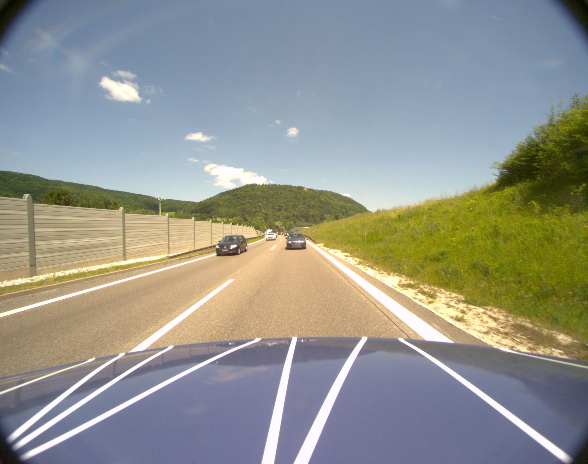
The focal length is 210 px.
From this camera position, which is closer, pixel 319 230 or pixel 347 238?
pixel 347 238

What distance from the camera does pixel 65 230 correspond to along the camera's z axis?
8834 mm

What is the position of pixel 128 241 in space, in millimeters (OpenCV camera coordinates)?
(-9759, 406, 12084)

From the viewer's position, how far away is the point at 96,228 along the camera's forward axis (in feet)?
33.4

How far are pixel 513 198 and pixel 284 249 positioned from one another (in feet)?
49.3

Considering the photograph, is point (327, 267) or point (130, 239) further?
point (130, 239)

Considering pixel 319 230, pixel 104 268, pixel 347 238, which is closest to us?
pixel 104 268

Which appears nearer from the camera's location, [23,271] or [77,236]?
[23,271]

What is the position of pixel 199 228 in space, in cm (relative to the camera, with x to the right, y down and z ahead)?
(-954, -63, 2072)

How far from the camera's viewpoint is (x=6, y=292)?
617cm

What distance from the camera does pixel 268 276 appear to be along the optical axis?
7.70 meters

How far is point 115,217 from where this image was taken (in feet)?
36.9

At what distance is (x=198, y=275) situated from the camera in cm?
858

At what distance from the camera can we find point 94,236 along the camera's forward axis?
1004 cm

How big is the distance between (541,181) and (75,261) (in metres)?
23.1

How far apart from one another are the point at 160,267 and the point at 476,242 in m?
14.5

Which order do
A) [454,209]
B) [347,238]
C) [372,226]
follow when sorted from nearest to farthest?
[454,209] < [372,226] < [347,238]

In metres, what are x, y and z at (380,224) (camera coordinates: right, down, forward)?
(8.61, -0.99, 20.93)

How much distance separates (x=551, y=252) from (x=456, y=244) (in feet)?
10.1

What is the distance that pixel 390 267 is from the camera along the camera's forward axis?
8.80 m

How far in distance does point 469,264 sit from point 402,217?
48.7 feet

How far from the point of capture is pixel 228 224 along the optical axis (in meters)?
29.6

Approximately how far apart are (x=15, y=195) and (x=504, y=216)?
4254 cm
